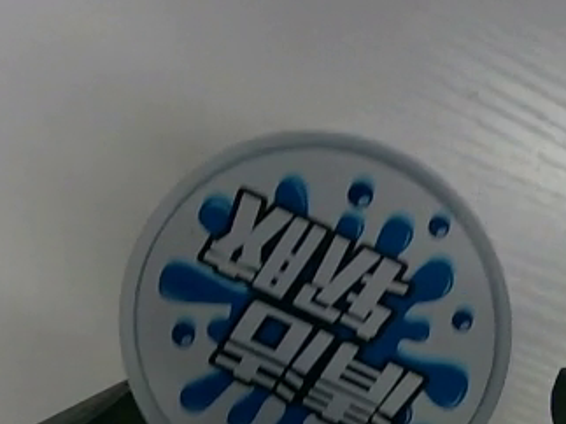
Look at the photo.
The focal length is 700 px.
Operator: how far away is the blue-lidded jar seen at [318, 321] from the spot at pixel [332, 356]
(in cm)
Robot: Roughly 0.6 cm.
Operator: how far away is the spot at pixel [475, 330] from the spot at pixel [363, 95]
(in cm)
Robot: Roughly 8.2 cm.
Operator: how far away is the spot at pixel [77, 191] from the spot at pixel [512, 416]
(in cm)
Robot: Roughly 12.5 cm.
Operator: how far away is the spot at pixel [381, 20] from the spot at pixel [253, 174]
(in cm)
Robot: Roughly 7.8 cm.
